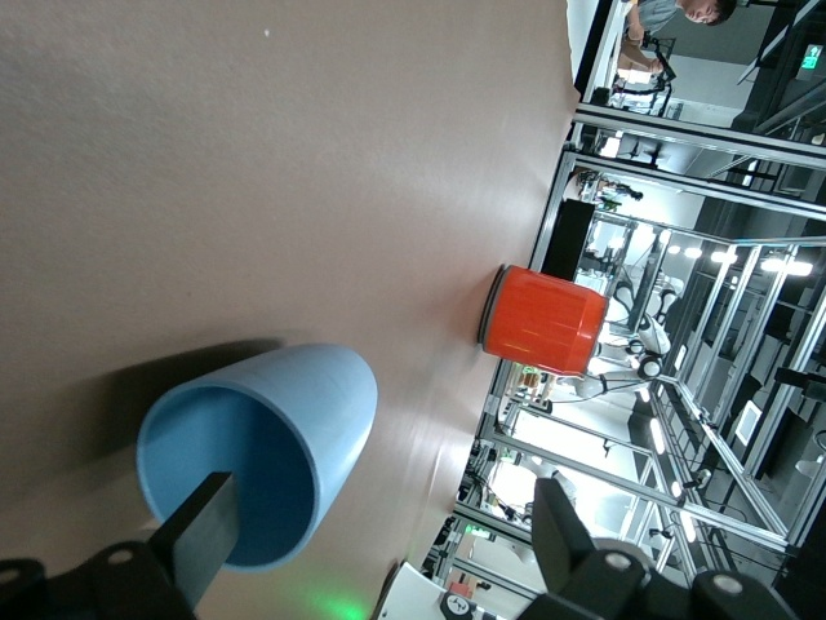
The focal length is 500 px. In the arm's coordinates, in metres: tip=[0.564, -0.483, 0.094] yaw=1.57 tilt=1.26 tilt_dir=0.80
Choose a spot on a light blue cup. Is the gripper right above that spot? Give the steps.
Light blue cup: pixel (307, 416)
Where the gripper would land: (163, 410)
Error right in the picture ~ 0.021 m
Error up in the picture ~ -0.004 m
Picture right, in the arm's axes = (cos(yaw), sin(yaw)) = (cos(1.57), sin(1.57)) = (0.001, 1.000)
Picture up, in the arm's axes = (-sin(yaw), cos(yaw)) = (-1.000, 0.001)
Move = error right * picture right + error up * picture up = 0.021 * (0.001, 1.000) + (-0.004) * (-1.000, 0.001) = (0.004, 0.021) m
Target = tip + move = (0.564, -0.483) + (0.004, 0.021) = (0.568, -0.462) m
Distance to move = sqrt(0.004**2 + 0.021**2) = 0.021 m
Lined up (within 0.02 m)? 0.021 >= 0.02, so no
